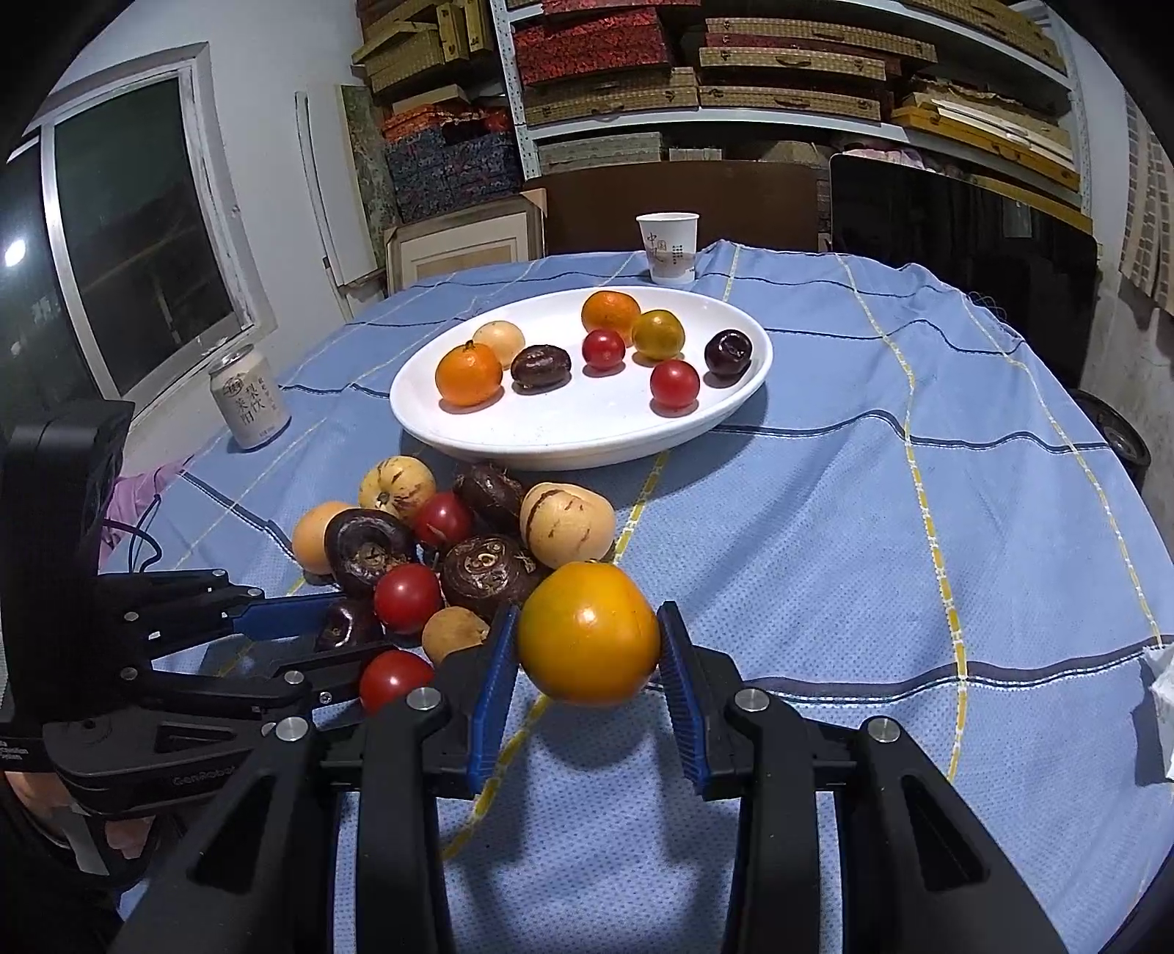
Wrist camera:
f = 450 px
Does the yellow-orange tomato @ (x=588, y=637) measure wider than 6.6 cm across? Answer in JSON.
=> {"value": false}
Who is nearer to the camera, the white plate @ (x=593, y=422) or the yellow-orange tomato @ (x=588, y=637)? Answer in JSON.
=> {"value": "yellow-orange tomato"}
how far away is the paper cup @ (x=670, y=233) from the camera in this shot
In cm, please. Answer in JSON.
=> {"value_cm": 43.6}
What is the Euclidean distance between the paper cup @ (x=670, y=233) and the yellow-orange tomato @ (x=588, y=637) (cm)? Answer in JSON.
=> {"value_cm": 47.7}
